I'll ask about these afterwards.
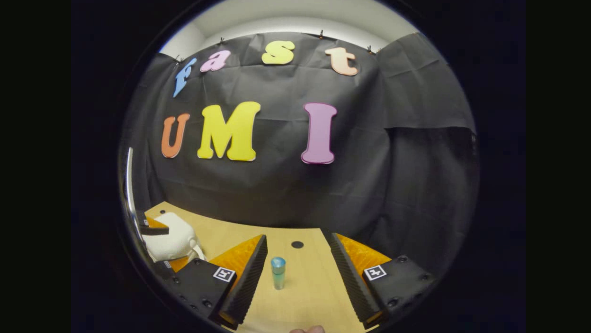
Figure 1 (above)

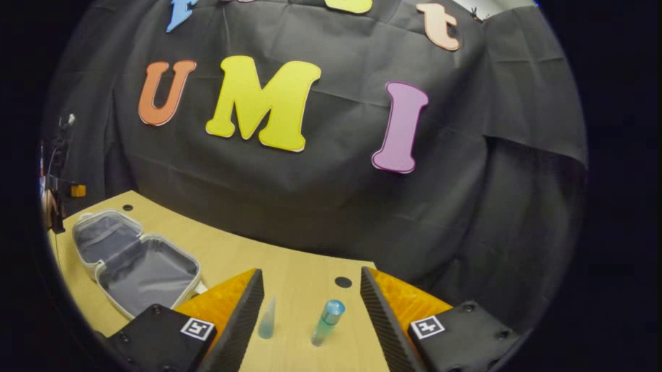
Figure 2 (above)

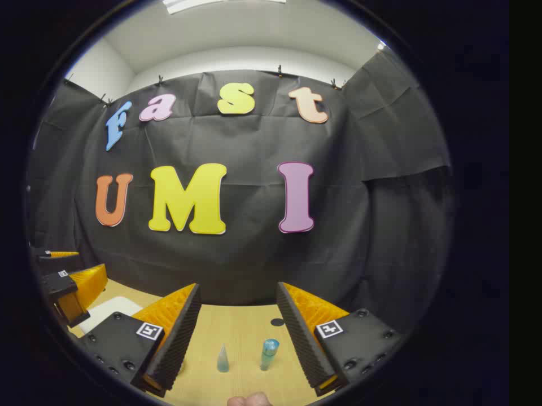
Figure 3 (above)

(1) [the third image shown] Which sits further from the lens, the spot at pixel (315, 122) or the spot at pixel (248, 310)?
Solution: spot at pixel (315, 122)
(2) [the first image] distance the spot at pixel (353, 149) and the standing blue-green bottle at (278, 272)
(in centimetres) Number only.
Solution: 70.4
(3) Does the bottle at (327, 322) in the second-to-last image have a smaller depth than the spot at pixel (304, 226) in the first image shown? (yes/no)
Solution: yes
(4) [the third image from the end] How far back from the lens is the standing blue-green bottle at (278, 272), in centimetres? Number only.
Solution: 27.1
